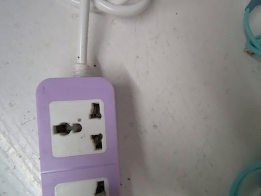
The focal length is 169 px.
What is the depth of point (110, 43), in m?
0.143
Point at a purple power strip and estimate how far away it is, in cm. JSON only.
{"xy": [78, 89], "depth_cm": 11.1}
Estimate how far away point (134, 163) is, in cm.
14.8
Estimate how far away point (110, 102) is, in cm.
11.6
